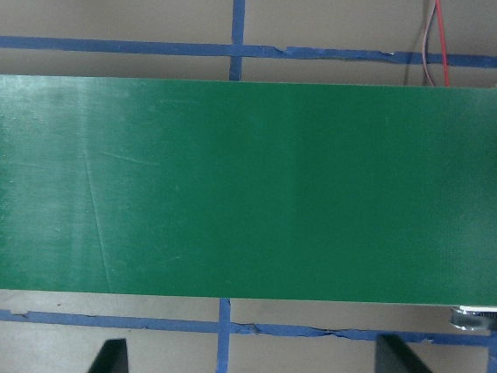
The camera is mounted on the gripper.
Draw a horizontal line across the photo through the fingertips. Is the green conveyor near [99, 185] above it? yes
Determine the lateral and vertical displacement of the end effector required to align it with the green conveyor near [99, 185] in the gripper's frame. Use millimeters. 96mm to the left; 52mm up
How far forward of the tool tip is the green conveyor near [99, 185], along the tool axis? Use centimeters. 13.2cm
